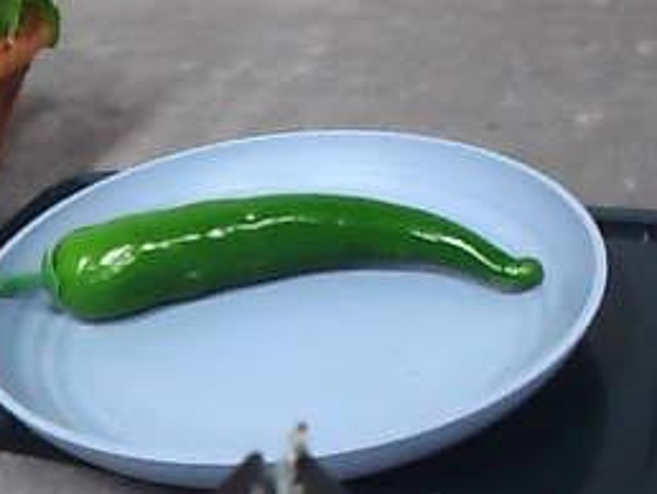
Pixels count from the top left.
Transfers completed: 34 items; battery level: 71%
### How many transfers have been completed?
A total of 34 items have been transferred.

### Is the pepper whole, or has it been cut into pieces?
The pepper is whole.

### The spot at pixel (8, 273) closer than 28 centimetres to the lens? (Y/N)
N

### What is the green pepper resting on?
A light blue plate.

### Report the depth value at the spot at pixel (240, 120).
The picture puts the spot at pixel (240, 120) at a depth of 52.7 centimetres.

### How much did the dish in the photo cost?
The photo cannot show that.

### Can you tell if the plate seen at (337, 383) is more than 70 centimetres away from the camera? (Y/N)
N

